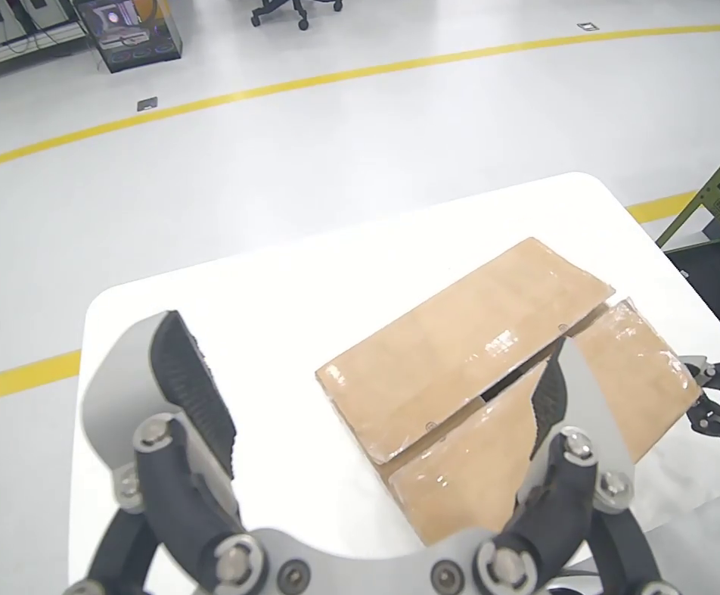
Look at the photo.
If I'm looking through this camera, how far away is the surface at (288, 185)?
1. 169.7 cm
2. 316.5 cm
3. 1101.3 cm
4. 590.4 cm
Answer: 1.
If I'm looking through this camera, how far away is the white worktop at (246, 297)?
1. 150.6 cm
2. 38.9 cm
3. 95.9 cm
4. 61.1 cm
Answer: 4.
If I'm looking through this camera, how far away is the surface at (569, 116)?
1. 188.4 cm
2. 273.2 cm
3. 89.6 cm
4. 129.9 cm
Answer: 1.
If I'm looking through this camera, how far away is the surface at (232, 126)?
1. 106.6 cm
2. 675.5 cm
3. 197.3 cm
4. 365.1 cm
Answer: 3.
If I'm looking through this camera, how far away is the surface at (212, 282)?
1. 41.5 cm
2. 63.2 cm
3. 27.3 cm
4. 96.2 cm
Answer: 2.
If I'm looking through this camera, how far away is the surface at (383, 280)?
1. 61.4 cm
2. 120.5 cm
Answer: 1.
